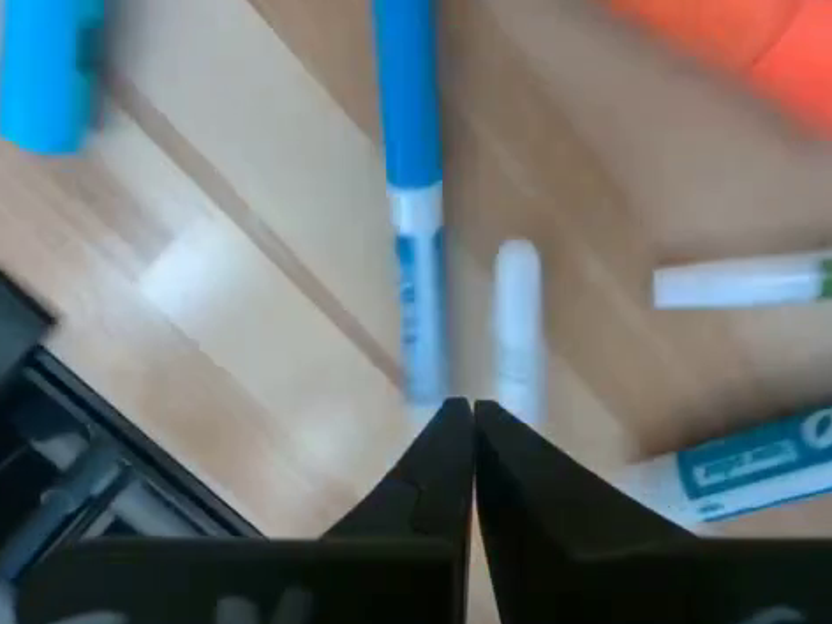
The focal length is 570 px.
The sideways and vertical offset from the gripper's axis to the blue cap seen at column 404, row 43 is 13 mm left and 67 mm up.
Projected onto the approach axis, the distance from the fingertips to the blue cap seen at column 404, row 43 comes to 21 mm.
